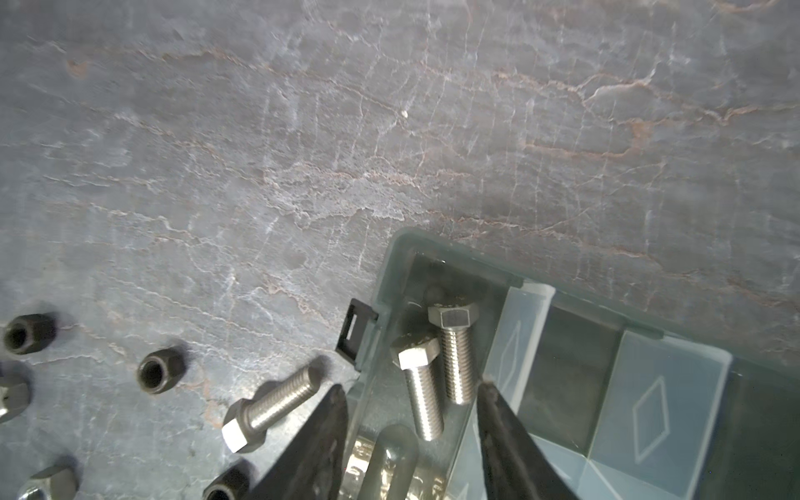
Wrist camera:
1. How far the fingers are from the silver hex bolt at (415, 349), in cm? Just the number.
4.5
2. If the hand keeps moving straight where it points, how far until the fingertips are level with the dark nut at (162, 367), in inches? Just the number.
2.1
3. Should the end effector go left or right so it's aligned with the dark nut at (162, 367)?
left
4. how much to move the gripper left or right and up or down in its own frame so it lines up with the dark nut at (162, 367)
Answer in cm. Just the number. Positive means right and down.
[-14.3, 4.6]
